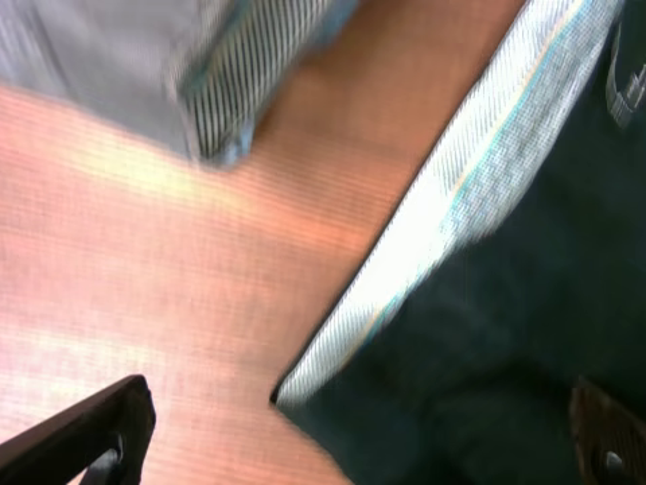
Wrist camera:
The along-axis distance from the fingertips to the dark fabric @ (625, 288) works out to 12 cm.
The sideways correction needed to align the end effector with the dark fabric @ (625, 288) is 13 cm to the right.
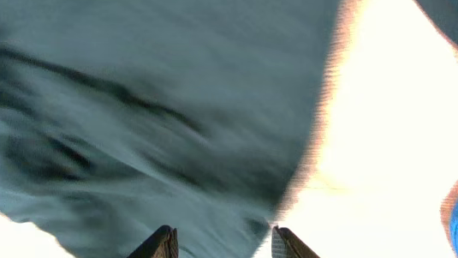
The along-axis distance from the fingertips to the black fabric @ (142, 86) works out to 21 cm.
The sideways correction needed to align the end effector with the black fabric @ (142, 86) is 9 cm to the left.
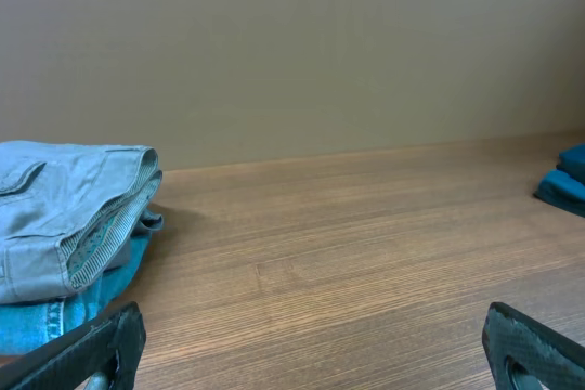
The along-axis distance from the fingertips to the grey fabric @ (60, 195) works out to 24 cm.
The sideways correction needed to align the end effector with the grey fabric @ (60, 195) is 25 cm to the left.
